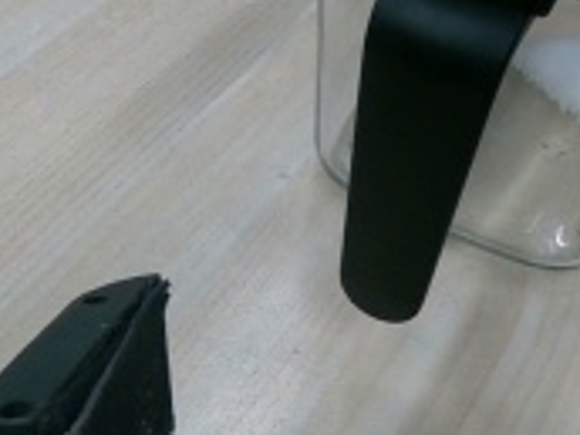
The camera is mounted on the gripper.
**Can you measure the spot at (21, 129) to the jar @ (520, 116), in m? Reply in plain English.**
The distance of the spot at (21, 129) from the jar @ (520, 116) is about 0.119 m.

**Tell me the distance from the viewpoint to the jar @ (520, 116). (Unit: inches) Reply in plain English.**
Along the camera's viewing axis, the jar @ (520, 116) is 5.1 in out.

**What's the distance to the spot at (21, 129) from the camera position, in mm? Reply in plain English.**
From the viewpoint of this photo, the spot at (21, 129) is 185 mm away.

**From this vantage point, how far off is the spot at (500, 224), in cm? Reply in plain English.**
The spot at (500, 224) has a depth from the camera of 14.9 cm.

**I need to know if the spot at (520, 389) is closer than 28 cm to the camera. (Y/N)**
Y.

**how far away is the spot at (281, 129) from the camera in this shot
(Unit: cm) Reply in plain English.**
Seen from the camera, the spot at (281, 129) lies at a depth of 18.5 cm.

